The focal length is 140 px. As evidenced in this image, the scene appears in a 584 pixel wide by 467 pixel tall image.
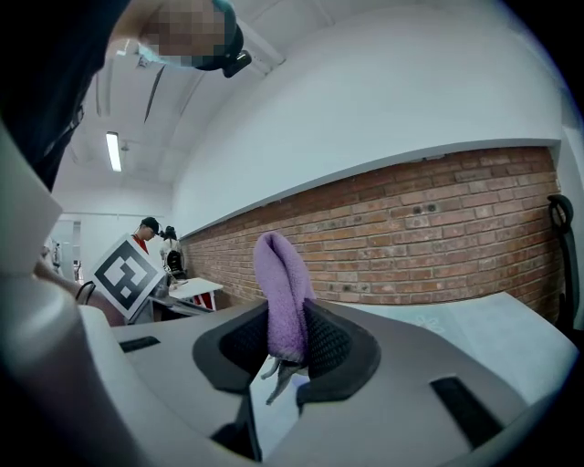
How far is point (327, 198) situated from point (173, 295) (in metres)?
1.447

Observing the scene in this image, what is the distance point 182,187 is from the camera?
219.7 centimetres

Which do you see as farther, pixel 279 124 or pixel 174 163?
pixel 174 163

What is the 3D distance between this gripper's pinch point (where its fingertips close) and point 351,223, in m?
0.658

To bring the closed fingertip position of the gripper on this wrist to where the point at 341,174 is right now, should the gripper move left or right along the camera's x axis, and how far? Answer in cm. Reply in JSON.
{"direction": "right", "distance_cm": 24.9}

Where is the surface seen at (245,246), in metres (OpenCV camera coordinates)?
(-0.398, 0.144, 1.176)

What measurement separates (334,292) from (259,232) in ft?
2.277

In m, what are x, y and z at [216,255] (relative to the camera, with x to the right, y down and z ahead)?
(-0.892, 0.305, 1.525)

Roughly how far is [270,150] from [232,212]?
56.6cm

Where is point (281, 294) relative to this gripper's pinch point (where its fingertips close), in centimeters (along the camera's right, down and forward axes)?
(0.0, -0.6, -1.0)

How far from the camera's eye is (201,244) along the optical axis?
73.20 inches

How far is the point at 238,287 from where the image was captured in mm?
1240

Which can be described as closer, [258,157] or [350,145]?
[350,145]

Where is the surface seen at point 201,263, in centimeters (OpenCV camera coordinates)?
(-137.6, 50.2, 186.6)

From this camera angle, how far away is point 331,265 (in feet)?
2.399

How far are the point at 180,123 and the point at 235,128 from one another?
143.8 centimetres

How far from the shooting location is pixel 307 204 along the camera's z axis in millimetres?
830

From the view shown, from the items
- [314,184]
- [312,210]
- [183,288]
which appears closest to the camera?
[314,184]

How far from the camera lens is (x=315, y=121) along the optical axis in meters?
0.633

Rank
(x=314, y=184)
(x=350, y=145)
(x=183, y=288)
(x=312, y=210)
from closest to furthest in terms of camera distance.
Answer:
1. (x=350, y=145)
2. (x=314, y=184)
3. (x=312, y=210)
4. (x=183, y=288)

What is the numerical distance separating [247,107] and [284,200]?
3.376 ft

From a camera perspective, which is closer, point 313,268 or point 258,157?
point 313,268

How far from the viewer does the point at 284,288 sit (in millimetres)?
98

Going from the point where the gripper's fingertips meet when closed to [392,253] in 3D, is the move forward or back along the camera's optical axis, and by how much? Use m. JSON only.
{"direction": "forward", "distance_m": 0.446}

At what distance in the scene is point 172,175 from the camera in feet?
8.817

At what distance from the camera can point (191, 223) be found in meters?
1.781

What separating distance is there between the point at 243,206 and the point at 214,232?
0.835m
